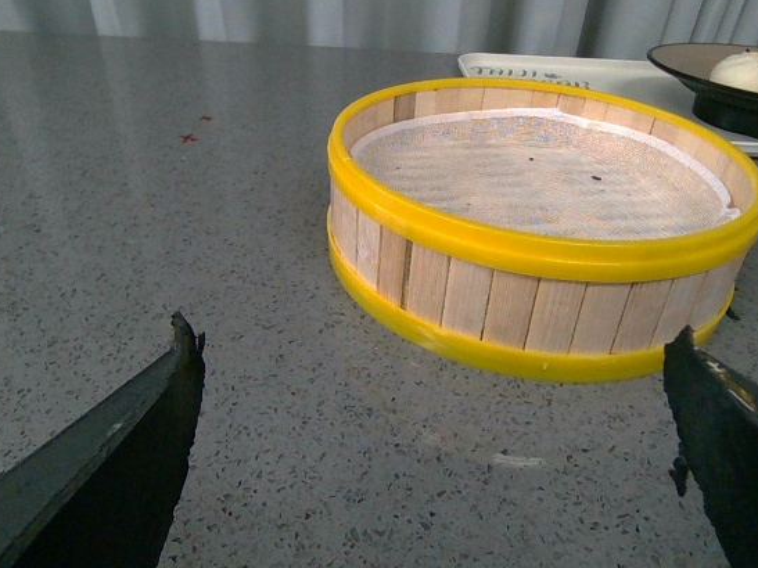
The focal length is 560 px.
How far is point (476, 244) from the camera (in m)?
0.209
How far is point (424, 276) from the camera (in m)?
0.229
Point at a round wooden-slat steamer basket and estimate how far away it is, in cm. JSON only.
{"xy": [500, 298], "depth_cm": 21.6}
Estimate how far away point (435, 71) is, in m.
0.666
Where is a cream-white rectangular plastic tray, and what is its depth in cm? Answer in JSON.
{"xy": [633, 79], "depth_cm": 67.4}
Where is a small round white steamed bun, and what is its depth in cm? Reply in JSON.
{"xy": [747, 69], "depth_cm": 48.2}
